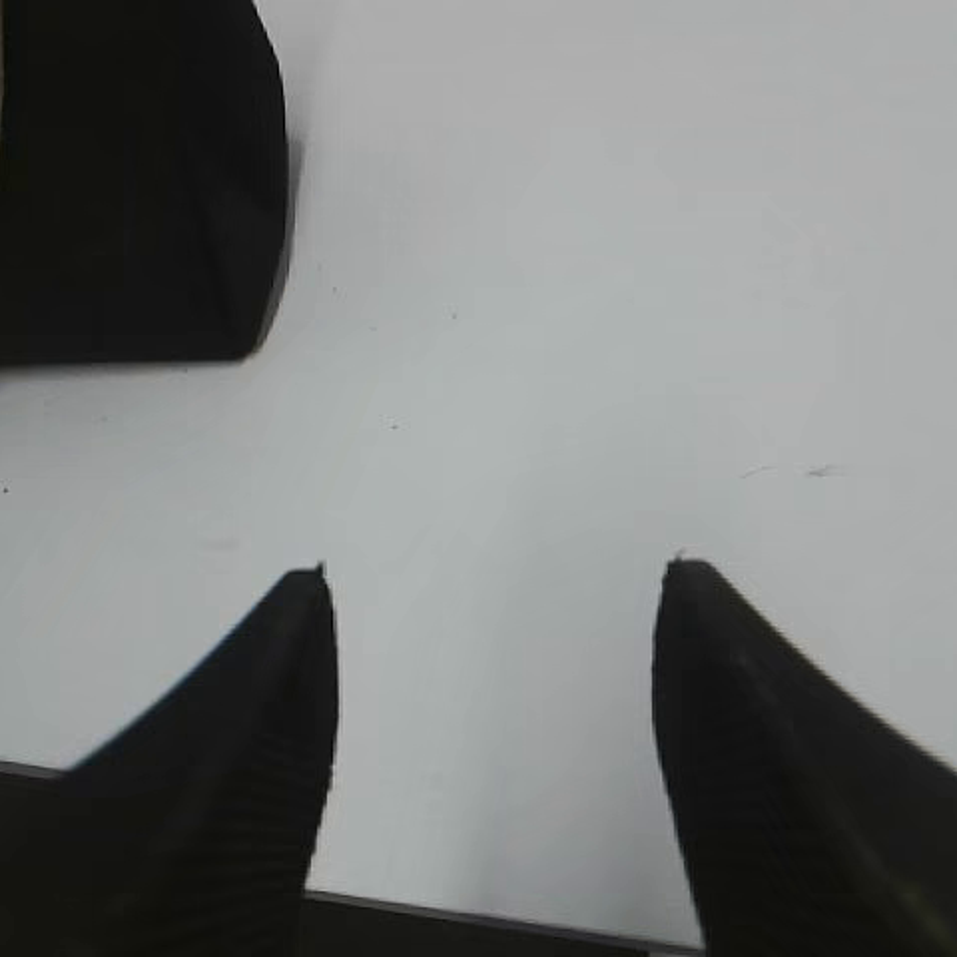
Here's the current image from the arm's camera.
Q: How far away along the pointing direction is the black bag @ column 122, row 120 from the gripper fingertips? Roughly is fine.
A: Approx. 26cm.
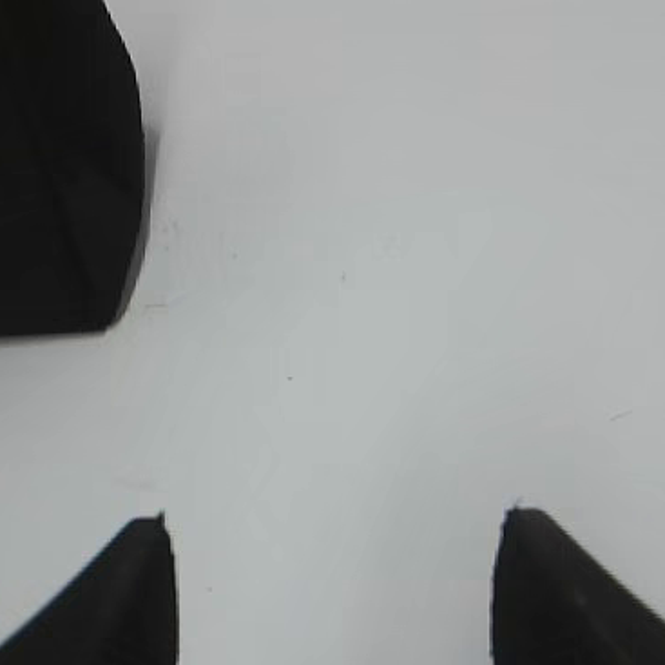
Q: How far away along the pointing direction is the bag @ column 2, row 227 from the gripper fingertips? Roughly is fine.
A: Approx. 27cm.
